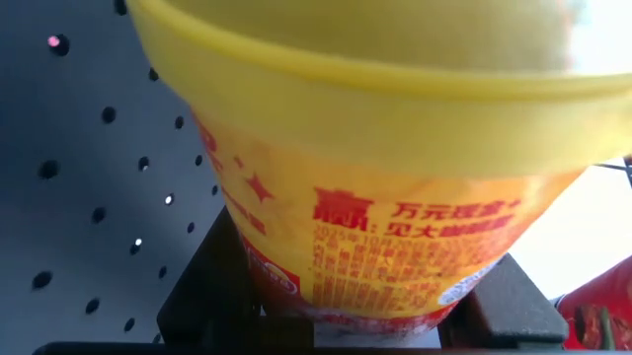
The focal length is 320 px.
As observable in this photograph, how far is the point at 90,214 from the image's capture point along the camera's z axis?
3.98 inches

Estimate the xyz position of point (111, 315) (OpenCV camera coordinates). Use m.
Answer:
(-0.075, 0.048, 0.117)

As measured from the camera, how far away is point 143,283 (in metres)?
0.13

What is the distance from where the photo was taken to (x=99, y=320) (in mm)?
112

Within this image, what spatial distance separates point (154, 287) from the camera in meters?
0.14

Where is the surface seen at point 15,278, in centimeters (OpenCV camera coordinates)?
(-7.9, 2.5, 8.4)

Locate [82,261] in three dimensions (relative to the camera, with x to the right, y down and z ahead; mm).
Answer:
(-74, 25, 101)

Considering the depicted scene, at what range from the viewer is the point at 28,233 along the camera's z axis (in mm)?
85

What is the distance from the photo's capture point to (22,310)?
0.285ft

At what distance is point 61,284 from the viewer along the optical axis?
96 millimetres

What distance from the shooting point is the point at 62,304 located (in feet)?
0.32

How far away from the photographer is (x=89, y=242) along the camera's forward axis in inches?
4.02
